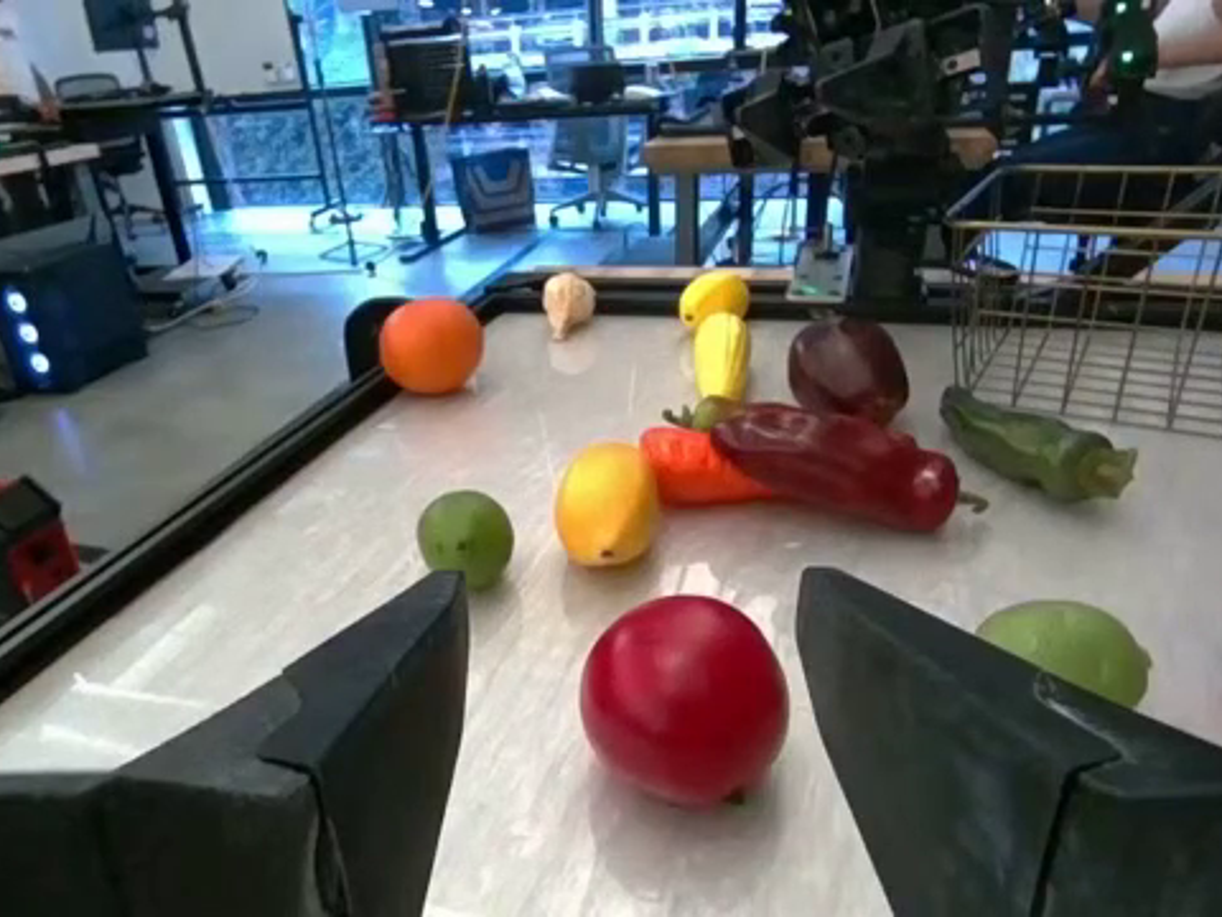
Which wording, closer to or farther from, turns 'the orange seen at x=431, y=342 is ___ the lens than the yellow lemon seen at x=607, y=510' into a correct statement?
farther from
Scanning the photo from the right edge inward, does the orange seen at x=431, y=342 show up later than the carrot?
yes
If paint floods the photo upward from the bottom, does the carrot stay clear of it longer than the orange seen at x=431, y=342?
no
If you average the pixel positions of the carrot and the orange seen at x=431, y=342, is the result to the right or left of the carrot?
left
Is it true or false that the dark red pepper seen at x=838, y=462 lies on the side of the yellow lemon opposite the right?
false
